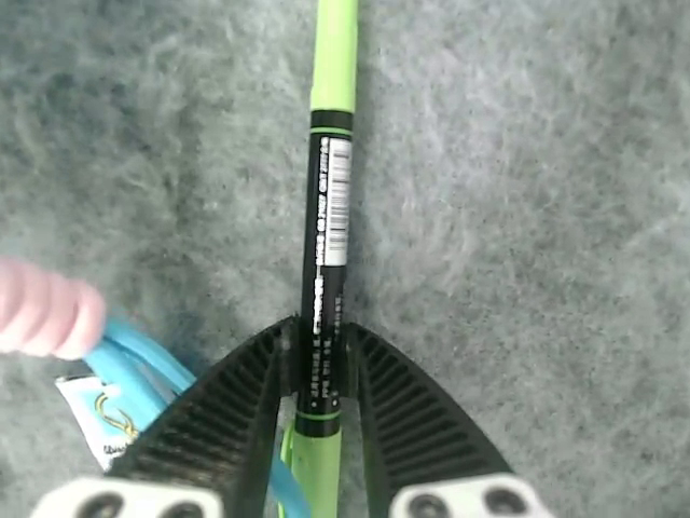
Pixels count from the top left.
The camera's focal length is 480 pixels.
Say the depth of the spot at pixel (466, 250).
About 0.130 m.
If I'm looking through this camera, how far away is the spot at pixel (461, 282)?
I'd estimate 0.131 m.
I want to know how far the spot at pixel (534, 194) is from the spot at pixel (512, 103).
0.024 m or so.
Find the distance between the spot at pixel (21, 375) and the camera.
The spot at pixel (21, 375) sits about 0.124 m away.
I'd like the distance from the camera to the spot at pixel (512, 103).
0.127 m.
